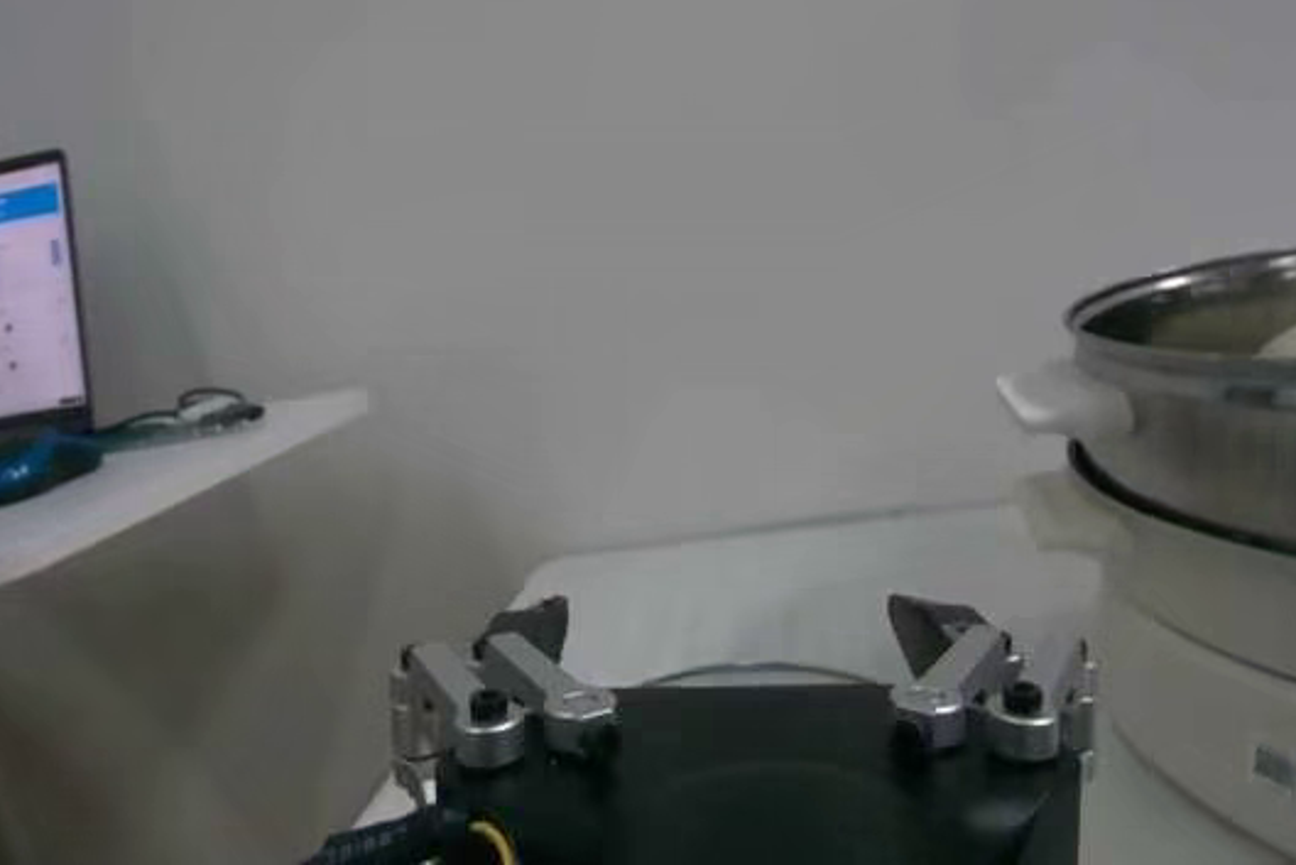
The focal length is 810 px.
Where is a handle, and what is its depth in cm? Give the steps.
Location: (1059, 403)
Edge pixels: (1003, 400), (1128, 400)
Span in the image = 1128 − 1003 = 125 px
Actual span ≈ 5.3 cm
Distance from the camera = focal length × actual span ÷ span in the image = 810 × 5.3 ÷ 125 = 34.3 cm
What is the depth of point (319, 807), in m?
0.921
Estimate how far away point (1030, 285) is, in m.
0.684
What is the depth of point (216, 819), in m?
0.944
